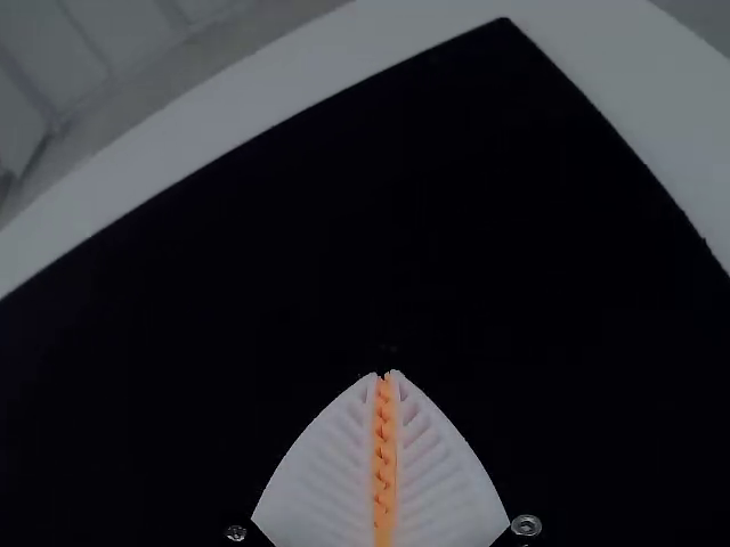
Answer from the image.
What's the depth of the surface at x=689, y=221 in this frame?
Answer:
roughly 43.3 cm
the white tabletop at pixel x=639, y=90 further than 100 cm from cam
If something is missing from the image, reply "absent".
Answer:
no
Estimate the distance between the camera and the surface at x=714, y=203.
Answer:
roughly 43.8 cm
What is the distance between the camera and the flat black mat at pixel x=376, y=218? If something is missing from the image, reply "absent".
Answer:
roughly 56.7 cm
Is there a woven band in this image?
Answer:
no
